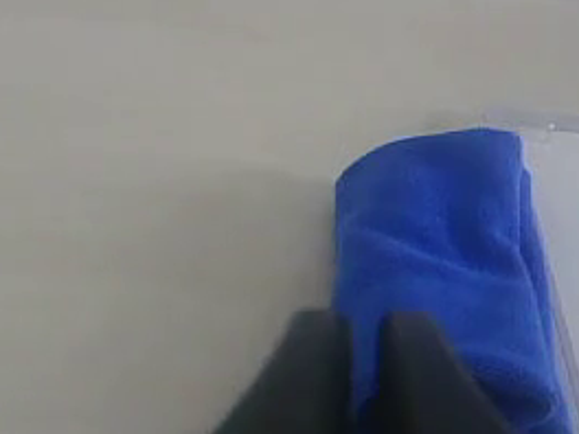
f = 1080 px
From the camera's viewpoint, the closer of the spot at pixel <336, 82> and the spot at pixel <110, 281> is the spot at pixel <110, 281>.
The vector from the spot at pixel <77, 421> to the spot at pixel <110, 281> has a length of 70 mm.
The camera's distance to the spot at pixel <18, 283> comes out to 419 mm.
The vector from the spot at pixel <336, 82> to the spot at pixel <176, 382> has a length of 225 mm.
